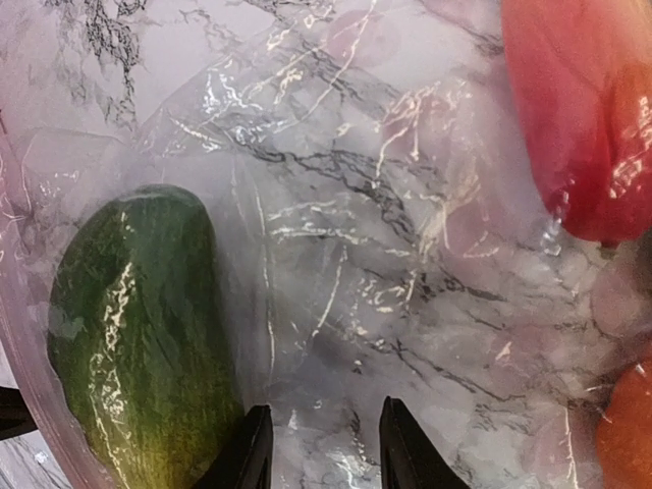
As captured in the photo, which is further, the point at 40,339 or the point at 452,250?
the point at 40,339

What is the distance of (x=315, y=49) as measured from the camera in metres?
0.113

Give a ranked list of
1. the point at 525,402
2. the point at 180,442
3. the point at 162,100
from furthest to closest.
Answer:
the point at 162,100 > the point at 525,402 > the point at 180,442

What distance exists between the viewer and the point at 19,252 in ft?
0.475

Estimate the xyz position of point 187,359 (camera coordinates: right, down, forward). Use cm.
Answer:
(-3.1, 2.8, 7.7)

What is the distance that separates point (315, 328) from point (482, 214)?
0.063m

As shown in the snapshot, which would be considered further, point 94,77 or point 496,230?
point 94,77

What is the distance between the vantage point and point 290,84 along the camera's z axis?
11.4 centimetres

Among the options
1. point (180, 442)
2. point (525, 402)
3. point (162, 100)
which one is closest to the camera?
point (180, 442)

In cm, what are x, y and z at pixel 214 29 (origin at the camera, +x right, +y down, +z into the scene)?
(-4.3, -8.8, 12.2)

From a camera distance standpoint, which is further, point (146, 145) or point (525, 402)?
point (146, 145)

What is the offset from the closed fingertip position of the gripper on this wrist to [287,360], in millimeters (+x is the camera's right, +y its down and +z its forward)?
(-12, -12, 17)

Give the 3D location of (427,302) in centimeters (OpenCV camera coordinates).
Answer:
(3.3, 1.8, 10.3)

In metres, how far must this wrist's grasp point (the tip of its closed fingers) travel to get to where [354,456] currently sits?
0.027

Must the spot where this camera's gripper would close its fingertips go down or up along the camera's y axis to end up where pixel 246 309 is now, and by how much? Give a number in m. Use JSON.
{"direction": "up", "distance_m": 0.029}

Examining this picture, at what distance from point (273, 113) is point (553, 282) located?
0.109 meters

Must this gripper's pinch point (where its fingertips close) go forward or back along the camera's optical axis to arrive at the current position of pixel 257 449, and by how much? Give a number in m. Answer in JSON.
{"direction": "back", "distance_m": 0.022}

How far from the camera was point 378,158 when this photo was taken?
0.107 metres

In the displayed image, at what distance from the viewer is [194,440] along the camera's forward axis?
2.87 inches

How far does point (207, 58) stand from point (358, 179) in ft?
0.259

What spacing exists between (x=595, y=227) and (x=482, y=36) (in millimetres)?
79

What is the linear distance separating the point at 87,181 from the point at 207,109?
6.7 centimetres

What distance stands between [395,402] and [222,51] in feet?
0.447

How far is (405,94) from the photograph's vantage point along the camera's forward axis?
0.348 ft

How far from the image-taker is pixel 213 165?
0.389ft

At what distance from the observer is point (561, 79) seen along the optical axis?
0.063 metres

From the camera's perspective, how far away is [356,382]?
10.6cm
